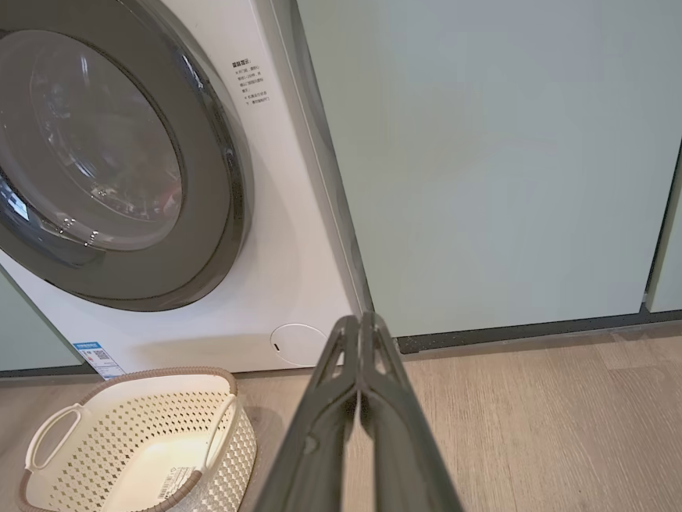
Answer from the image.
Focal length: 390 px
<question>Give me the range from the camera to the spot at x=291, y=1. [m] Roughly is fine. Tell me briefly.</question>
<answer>Relative to the camera, the spot at x=291, y=1 sits at a depth of 0.40 m.</answer>
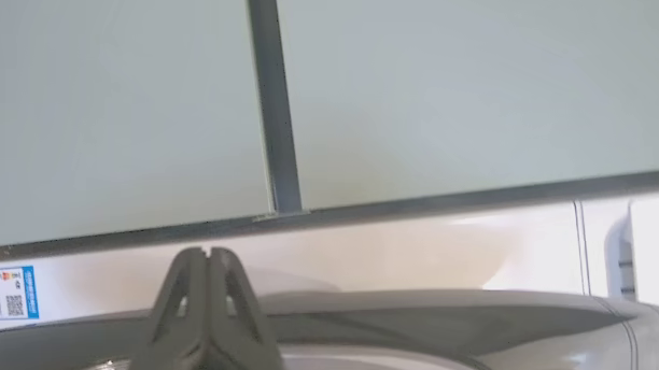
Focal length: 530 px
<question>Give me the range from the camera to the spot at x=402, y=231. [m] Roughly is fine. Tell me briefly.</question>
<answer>Relative to the camera, the spot at x=402, y=231 sits at a depth of 0.50 m.</answer>
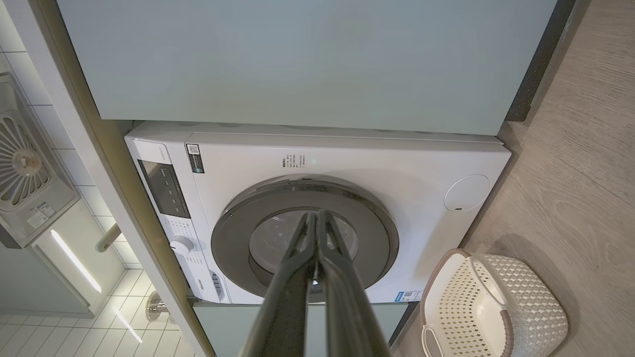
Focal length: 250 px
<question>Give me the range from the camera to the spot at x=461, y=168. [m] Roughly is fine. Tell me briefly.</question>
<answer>Relative to the camera, the spot at x=461, y=168 sits at a depth of 0.55 m.</answer>
